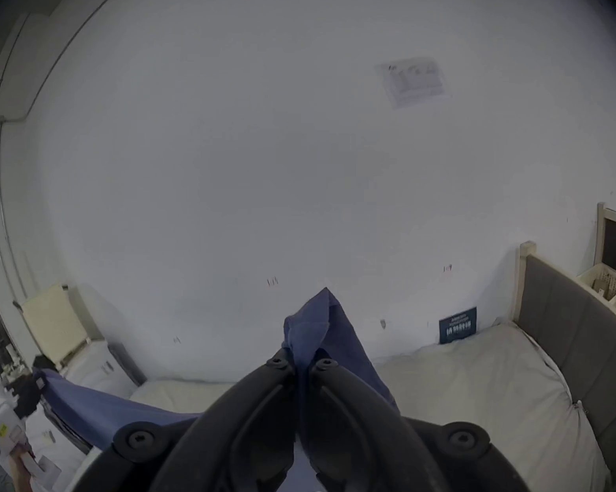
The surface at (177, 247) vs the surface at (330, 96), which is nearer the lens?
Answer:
surface at (330, 96)
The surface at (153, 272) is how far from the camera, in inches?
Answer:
33.3
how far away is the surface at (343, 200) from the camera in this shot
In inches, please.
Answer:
26.5
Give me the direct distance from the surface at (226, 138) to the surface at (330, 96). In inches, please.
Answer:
14.1
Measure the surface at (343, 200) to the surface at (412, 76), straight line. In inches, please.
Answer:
19.0
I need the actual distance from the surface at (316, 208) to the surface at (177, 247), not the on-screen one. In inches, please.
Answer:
22.1
